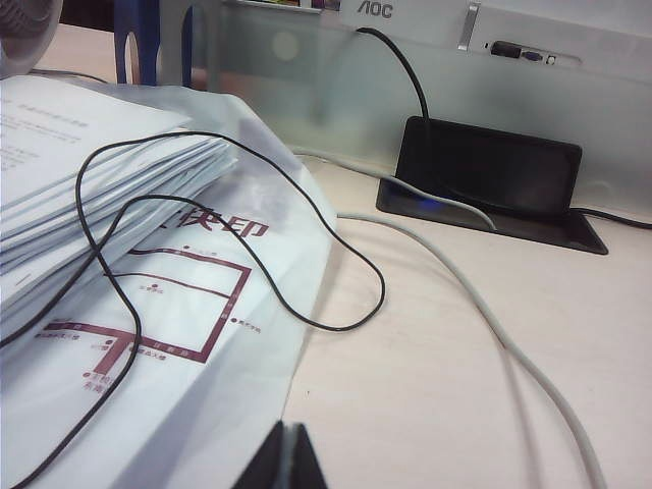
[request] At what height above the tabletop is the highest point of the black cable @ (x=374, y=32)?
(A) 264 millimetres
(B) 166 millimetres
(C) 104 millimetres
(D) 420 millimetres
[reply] B
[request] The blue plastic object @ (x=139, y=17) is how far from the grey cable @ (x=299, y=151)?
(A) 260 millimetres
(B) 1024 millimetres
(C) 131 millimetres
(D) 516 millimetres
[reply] A
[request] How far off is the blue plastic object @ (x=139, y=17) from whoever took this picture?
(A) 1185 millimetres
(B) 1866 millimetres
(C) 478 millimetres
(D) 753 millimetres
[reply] C
